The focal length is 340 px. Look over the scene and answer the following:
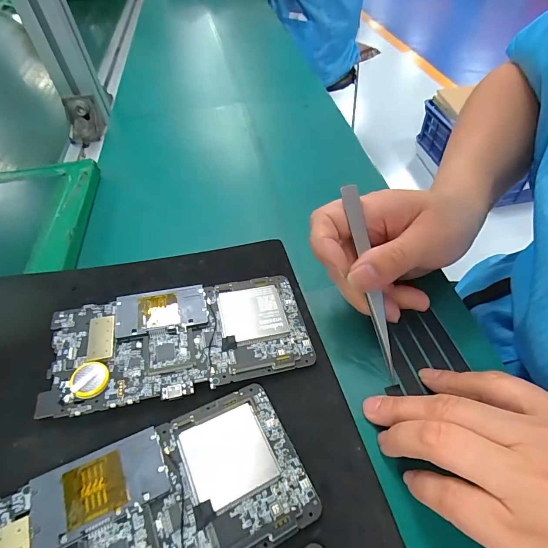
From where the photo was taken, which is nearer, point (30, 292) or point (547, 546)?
point (547, 546)

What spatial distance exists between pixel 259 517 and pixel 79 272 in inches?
7.90

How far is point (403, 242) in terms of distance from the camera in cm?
19.7

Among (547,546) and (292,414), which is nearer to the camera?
(547,546)

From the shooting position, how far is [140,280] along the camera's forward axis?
252 millimetres

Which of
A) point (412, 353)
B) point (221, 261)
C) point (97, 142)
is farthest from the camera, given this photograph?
point (97, 142)

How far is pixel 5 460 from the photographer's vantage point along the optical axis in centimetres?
17.3

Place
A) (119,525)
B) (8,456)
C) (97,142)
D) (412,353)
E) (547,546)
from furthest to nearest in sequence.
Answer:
(97,142), (412,353), (8,456), (119,525), (547,546)

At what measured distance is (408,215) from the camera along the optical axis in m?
0.207

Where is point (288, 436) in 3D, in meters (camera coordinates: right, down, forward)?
(0.008, 0.088, 0.186)

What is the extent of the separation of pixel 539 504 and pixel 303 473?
97 millimetres

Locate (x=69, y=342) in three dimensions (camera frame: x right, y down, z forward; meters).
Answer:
(-0.124, 0.041, 0.208)

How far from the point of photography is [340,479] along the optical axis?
0.174 meters

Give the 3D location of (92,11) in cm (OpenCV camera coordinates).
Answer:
(-45.8, -66.2, 86.4)

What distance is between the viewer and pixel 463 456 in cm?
14.1

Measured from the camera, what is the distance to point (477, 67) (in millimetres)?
2034

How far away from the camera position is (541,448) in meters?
0.130

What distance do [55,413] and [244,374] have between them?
10.2cm

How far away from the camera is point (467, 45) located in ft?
7.096

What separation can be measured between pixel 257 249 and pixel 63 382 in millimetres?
157

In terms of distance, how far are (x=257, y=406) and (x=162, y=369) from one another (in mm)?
59

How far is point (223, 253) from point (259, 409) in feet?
0.419

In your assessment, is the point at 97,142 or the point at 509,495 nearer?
the point at 509,495
